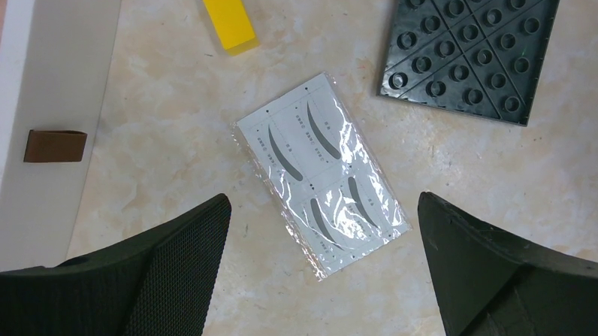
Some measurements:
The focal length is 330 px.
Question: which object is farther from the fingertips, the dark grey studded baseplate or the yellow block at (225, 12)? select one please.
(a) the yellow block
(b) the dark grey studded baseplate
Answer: (b)

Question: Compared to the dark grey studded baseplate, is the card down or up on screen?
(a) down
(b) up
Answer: (a)

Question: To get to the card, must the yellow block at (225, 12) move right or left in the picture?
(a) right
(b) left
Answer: (a)

